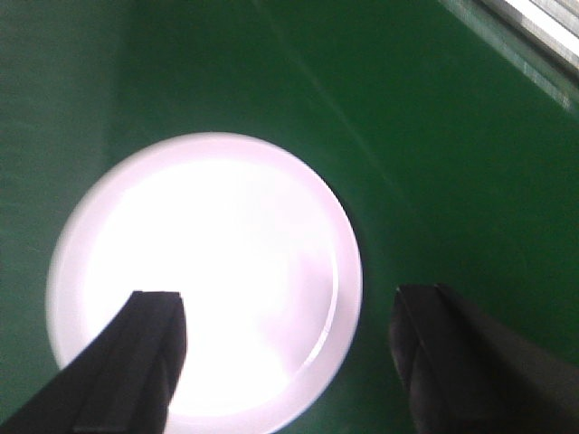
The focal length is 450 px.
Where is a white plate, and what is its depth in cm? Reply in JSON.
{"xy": [215, 217], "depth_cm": 29.5}
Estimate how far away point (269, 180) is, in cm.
29.4
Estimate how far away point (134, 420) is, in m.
0.072
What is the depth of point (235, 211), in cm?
29.5
